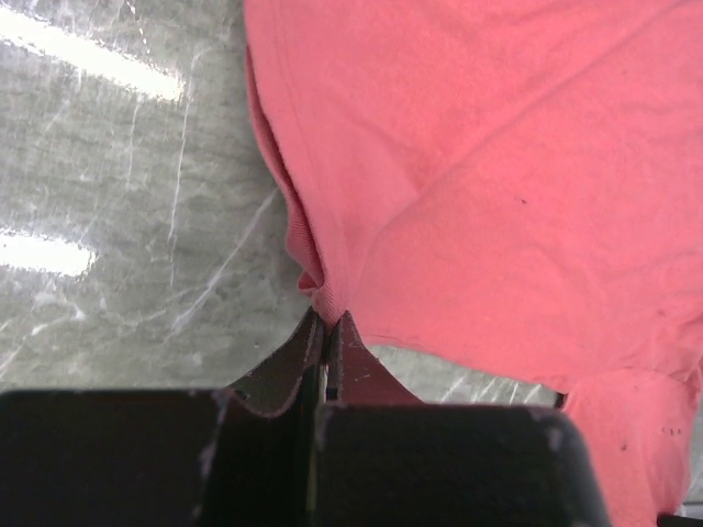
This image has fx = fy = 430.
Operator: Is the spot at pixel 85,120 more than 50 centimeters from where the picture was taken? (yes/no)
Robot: No.
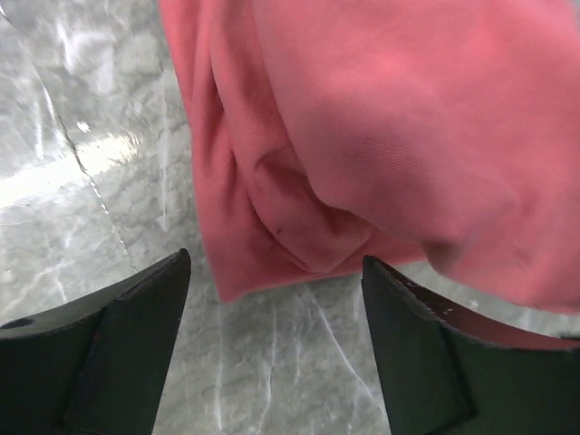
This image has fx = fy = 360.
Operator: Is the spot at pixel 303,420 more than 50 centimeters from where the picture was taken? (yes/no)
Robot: No.
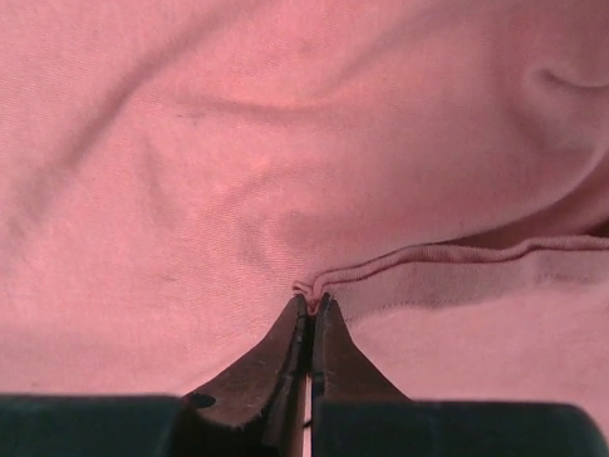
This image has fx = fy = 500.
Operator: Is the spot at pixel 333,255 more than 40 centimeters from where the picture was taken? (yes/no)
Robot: No.
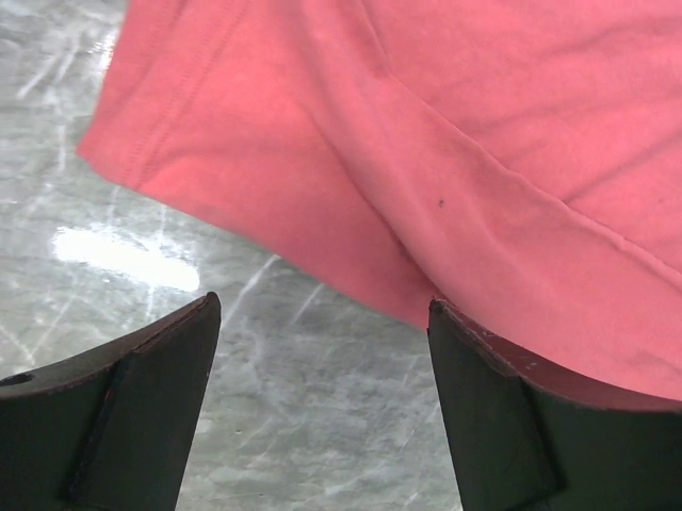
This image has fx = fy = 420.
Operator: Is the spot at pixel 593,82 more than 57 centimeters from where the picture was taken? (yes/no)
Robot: No.
